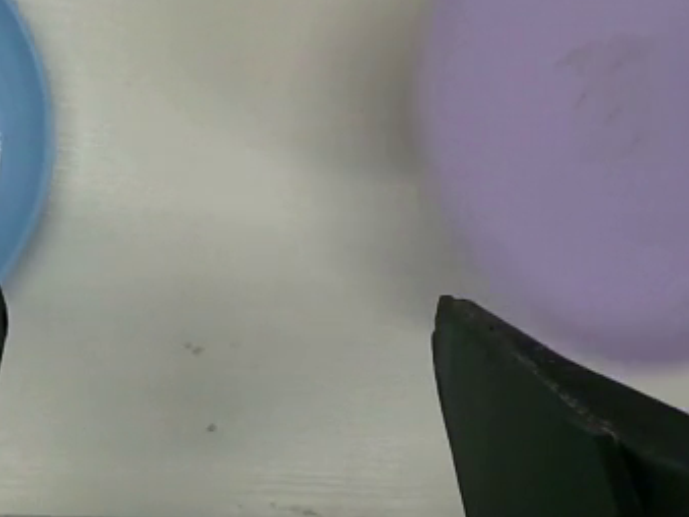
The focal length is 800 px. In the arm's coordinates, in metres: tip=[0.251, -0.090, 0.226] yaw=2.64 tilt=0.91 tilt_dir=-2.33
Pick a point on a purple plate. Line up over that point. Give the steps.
Purple plate: at (637, 17)
Where the gripper would land: (84, 251)
Gap right in the picture ~ 0.191 m
Gap up in the picture ~ 0.092 m
Picture right, in the arm's axes = (cos(yaw), sin(yaw)) = (cos(2.64), sin(2.64)) = (-0.877, 0.481)
Picture up, in the arm's axes = (-sin(yaw), cos(yaw)) = (-0.481, -0.877)
Move = gap right * picture right + gap up * picture up = 0.191 * (-0.877, 0.481) + 0.092 * (-0.481, -0.877) = (-0.212, 0.011) m
Target = tip + move = (0.251, -0.090) + (-0.212, 0.011) = (0.039, -0.079) m
Distance to move = sqrt((-0.212)**2 + 0.011**2) = 0.212 m
Already lined up (within 0.02 m)? 0.212 >= 0.02, so no
